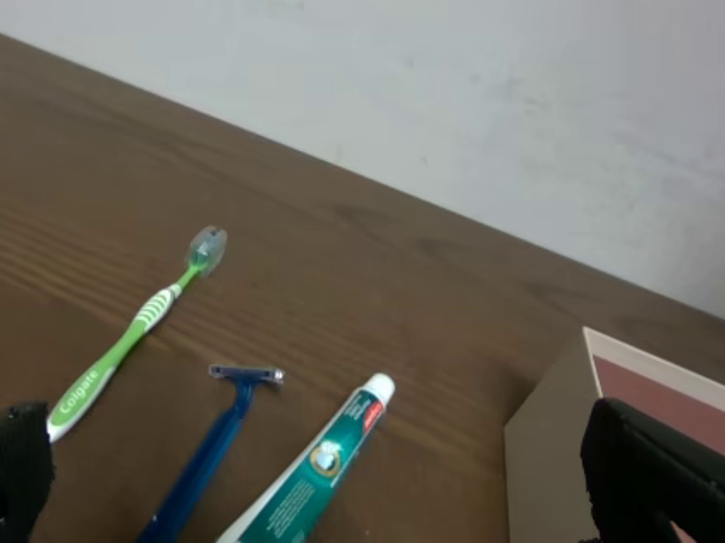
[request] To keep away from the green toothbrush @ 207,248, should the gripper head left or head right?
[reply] right
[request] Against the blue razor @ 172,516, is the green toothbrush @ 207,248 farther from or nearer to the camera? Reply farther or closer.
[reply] farther
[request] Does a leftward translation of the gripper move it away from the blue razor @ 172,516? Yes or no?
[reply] no
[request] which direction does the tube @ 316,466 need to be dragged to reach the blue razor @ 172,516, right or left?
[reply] left
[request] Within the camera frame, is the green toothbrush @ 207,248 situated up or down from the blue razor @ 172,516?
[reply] up
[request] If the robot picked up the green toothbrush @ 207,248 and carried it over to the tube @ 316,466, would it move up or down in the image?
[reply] down
